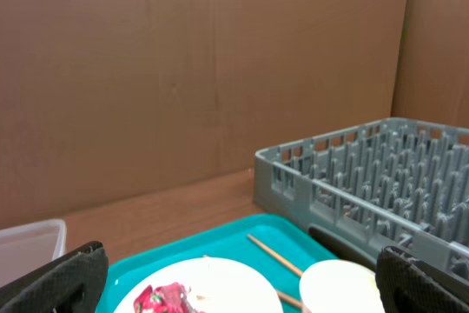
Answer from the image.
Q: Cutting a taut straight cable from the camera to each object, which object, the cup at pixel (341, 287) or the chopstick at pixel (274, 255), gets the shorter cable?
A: the cup
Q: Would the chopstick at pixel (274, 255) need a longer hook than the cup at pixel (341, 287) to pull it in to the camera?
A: yes
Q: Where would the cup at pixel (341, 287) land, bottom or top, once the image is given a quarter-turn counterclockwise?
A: top
